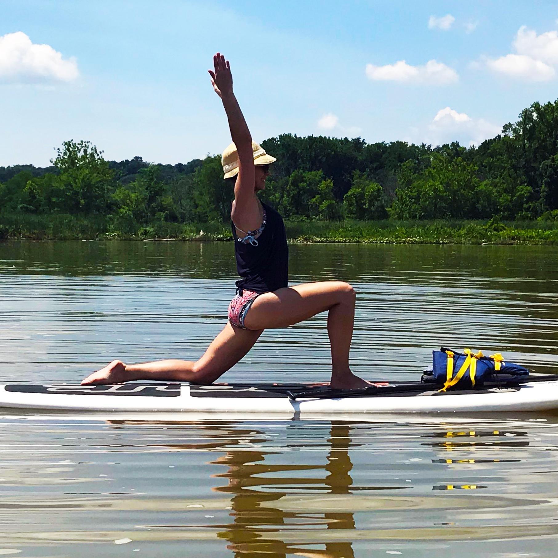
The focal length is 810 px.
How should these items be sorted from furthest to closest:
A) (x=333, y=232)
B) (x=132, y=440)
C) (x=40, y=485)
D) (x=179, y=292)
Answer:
(x=333, y=232) → (x=179, y=292) → (x=132, y=440) → (x=40, y=485)

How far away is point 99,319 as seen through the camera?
11266mm

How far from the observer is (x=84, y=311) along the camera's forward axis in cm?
1220

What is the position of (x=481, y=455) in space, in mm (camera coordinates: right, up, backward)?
(1163, -1015, -4660)

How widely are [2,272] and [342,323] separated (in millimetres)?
16728

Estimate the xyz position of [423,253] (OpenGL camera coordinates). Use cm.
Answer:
(662, 116, -3716)

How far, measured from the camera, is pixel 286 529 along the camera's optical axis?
11.2 feet

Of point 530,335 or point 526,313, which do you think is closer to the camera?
point 530,335

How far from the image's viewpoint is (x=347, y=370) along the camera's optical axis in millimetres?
5707

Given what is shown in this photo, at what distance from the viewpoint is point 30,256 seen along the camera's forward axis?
29.6 metres

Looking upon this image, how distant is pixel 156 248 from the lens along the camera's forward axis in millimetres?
44875

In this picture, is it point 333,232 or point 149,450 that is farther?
point 333,232

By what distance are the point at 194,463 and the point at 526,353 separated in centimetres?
536

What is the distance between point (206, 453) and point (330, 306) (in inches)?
56.4

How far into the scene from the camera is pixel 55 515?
354 cm

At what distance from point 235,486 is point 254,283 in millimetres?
1738

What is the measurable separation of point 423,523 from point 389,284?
14186 millimetres

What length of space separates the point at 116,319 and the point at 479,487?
26.4ft

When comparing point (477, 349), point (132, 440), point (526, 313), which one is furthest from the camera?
point (526, 313)

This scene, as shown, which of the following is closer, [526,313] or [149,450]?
[149,450]

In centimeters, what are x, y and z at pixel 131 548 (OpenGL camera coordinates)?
(-58, -106, -319)

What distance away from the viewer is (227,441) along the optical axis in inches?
192

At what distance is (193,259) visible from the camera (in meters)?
29.9
